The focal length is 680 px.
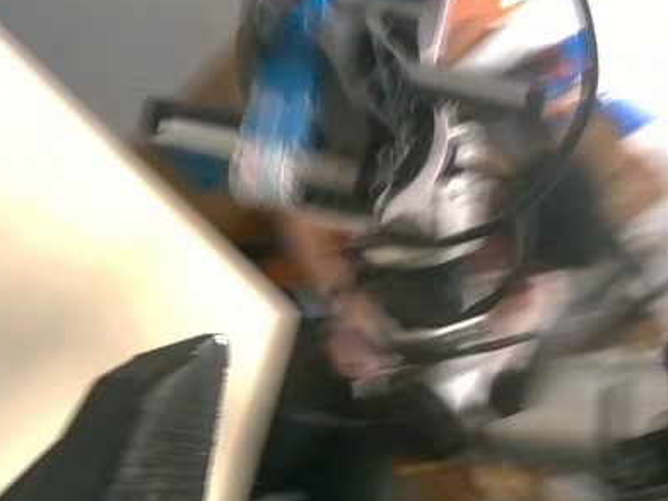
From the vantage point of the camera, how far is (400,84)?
18.8 cm

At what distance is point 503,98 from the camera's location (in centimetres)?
20.3

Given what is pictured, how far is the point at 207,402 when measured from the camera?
0.09 m

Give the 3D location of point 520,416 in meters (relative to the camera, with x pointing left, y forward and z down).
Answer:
(-0.105, 0.368, 0.094)

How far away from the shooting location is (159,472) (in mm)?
73

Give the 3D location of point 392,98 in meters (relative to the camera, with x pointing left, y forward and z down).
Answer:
(-0.016, 0.187, -0.042)

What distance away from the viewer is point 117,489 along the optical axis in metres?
0.06

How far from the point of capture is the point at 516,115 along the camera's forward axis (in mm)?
206

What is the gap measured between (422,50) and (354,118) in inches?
1.90

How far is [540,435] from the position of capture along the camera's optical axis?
35.9 cm

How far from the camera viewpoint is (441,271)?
31.7 cm

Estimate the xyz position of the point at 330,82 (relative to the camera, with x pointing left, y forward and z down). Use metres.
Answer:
(0.001, 0.183, -0.044)

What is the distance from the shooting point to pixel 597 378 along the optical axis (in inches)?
13.61
